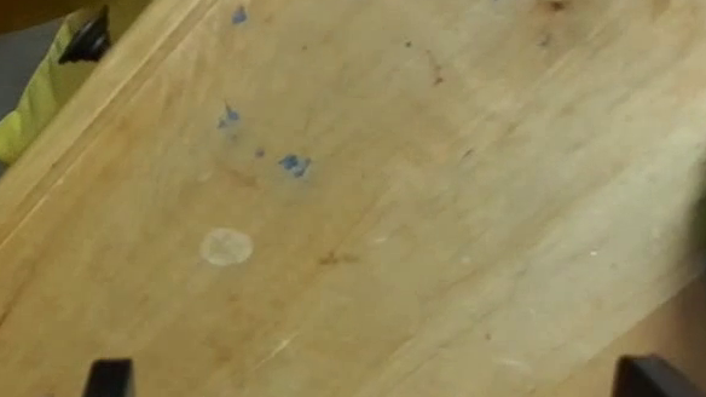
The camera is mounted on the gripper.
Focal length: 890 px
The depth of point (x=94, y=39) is 36.5 centimetres.
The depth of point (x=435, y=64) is 28.5 centimetres.
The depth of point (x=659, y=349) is 32.7 centimetres.
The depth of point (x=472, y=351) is 31.9 centimetres.
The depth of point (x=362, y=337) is 31.2 centimetres.
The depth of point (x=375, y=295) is 30.8 centimetres.
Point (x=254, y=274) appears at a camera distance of 30.1 centimetres.
